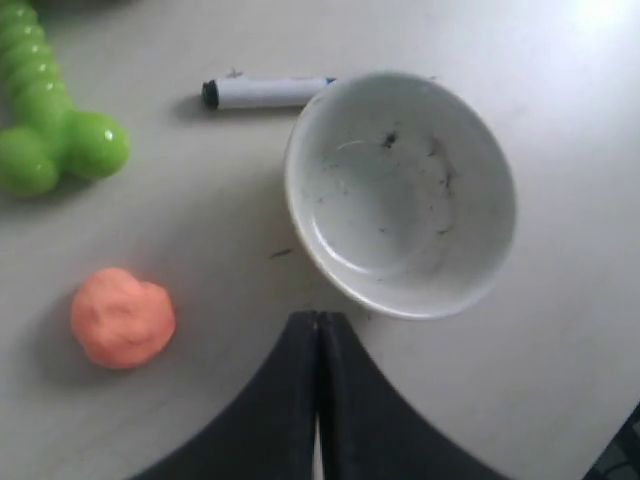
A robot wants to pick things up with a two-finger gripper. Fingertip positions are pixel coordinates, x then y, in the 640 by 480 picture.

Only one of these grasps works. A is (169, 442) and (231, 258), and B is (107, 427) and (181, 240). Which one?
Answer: B

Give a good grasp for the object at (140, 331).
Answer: [[61, 368], [183, 274]]

